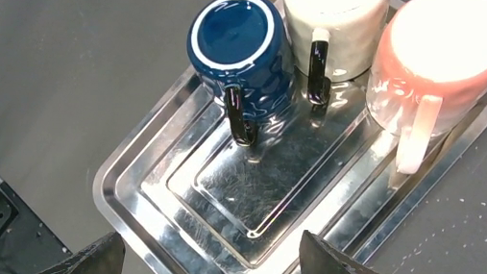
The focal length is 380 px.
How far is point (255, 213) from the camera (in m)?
0.356
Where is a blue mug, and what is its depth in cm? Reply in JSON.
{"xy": [238, 52], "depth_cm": 30.4}
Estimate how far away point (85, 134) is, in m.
0.433
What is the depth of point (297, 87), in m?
0.371
